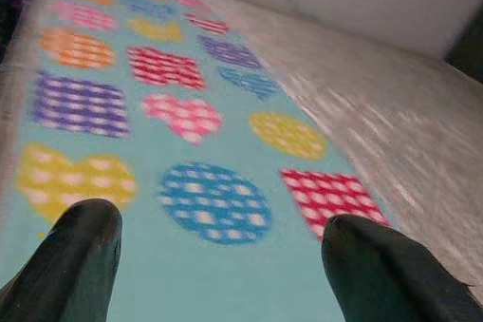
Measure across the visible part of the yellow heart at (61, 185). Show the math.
Actual size: about 11.2 cm
Endpoints: (16, 178), (133, 197)
Size in the image = sqrt((133 - 16)^2 + (197 - 178)^2) = 119 px
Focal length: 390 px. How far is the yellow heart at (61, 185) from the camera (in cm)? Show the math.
Depth = focal length * actual size / size in the image = 390 * 11.2 / 119 = 36.7 cm
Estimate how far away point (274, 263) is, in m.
0.39
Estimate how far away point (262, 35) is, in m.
1.07
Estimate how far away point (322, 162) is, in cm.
58.9
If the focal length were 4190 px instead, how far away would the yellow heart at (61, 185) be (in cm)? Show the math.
Depth = focal length * actual size / size in the image = 4190 * 11.2 / 119 = 394.4 cm
